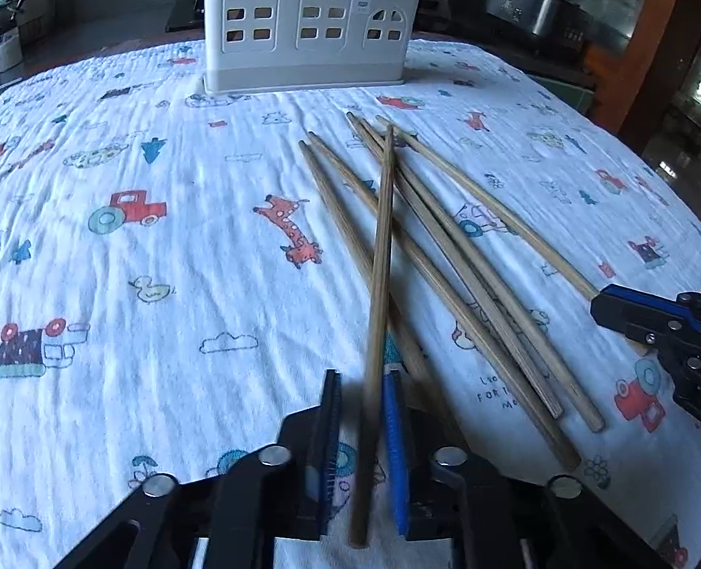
camera depth of the surface at <524, 333>	15.3 centimetres
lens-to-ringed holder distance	not in this picture
the chopstick seen at <380, 283> distance from viewpoint	15.6 centimetres
estimated depth of the surface at <277, 353>	13.6 centimetres
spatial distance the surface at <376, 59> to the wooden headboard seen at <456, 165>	not in this picture
white utensil holder (x, y)	<306, 15>
